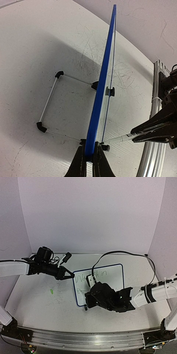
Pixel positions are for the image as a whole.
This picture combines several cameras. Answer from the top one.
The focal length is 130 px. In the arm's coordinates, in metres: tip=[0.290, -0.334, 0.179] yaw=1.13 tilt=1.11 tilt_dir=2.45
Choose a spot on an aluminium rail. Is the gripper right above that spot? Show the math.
Aluminium rail: at (153, 147)
Where the gripper would land: (52, 154)
Error right in the picture ≈ 0.312 m
Error up in the picture ≈ 0.019 m
Picture right, in the arm's axes = (cos(yaw), sin(yaw)) = (cos(1.13), sin(1.13)) = (0.427, 0.904)
Picture up, in the arm's axes = (-sin(yaw), cos(yaw)) = (-0.904, 0.427)
Move = error right × picture right + error up × picture up = 0.312 × (0.427, 0.904) + 0.019 × (-0.904, 0.427) = (0.116, 0.290) m
Target = tip + move = (0.290, -0.334) + (0.116, 0.290) = (0.406, -0.044) m
Distance to move = √(0.116² + 0.290²) = 0.312 m
Lined up (within 0.02 m)? 0.312 ≥ 0.02, so no
